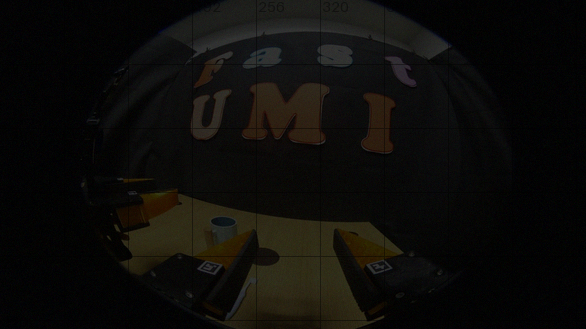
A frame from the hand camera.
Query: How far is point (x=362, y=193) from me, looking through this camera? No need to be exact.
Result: 567 mm
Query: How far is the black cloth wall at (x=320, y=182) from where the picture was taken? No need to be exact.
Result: 585 mm
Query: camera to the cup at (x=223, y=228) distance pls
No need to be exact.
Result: 297 mm
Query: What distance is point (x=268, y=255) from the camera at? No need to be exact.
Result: 329 mm
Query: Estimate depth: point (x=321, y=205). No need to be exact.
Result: 603 mm
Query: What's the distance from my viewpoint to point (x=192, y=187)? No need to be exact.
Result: 691 mm
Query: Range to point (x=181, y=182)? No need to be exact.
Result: 702 mm
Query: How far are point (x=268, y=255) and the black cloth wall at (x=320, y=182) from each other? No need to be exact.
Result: 369 mm
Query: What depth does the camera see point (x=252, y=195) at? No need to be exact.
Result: 641 mm
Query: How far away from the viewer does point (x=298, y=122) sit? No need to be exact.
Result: 550 mm
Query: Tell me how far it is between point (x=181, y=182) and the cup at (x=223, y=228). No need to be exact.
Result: 665 mm
